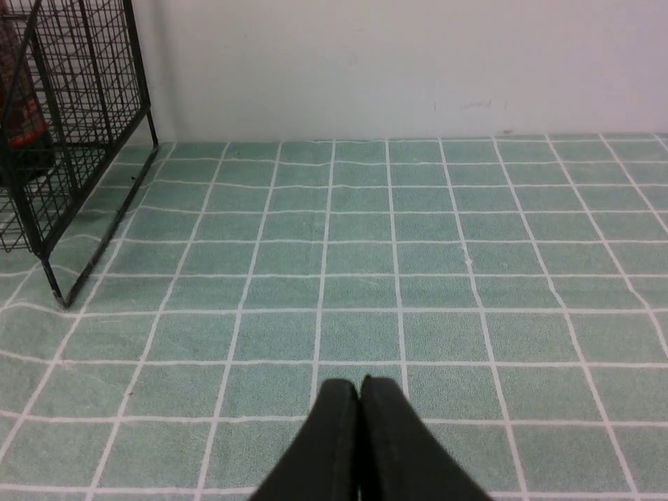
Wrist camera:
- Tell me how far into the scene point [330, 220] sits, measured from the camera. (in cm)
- 46.3 centimetres
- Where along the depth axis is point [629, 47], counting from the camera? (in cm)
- 51.8 centimetres
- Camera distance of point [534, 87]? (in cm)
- 54.2 centimetres
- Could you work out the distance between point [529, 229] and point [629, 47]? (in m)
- 0.197 metres
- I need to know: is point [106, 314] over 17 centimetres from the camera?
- yes
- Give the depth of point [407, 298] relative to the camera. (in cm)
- 38.3 centimetres
